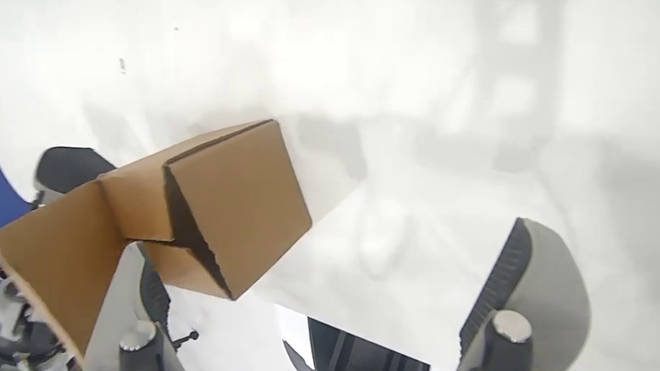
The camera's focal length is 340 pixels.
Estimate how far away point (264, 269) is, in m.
0.202
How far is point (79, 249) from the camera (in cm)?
17.6
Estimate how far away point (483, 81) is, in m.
0.146
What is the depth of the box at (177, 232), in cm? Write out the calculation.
True size ≈ 15.8 cm
Edges: (26, 295), (297, 184)
Apparent size = √((297 - 26)² + (295 - 184)²) = 293 px
Distance = focal length × true size / apparent size = 340 × 15.8 / 293 = 18.3 cm
